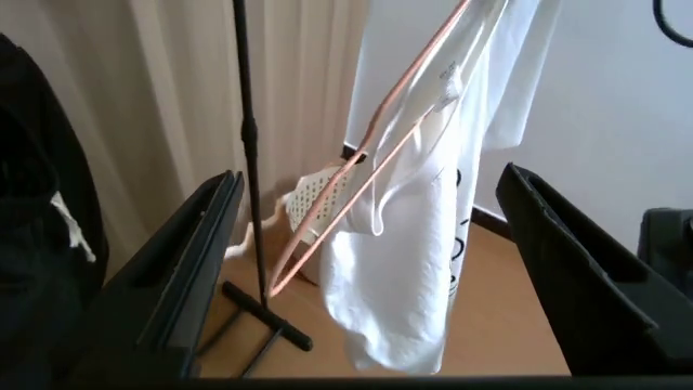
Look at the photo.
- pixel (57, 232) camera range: 43 cm
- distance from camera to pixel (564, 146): 137 cm
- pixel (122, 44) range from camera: 73 cm
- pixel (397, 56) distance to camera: 153 cm
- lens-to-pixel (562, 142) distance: 137 cm
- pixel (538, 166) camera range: 146 cm
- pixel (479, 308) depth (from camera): 135 cm
